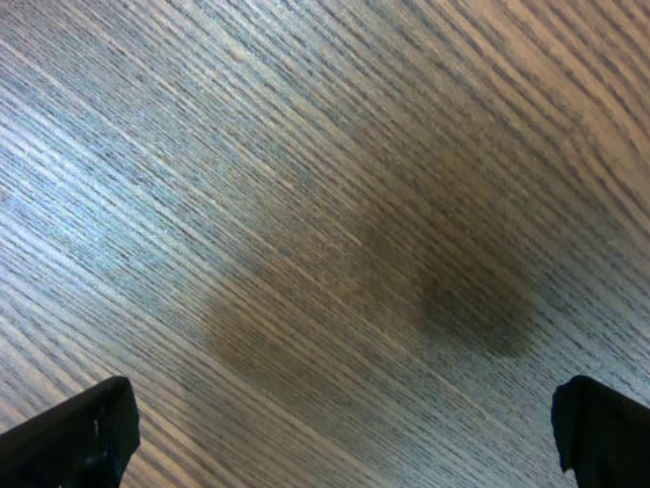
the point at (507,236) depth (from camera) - 98mm
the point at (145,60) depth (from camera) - 99mm
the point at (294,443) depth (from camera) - 122mm
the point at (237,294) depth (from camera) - 112mm
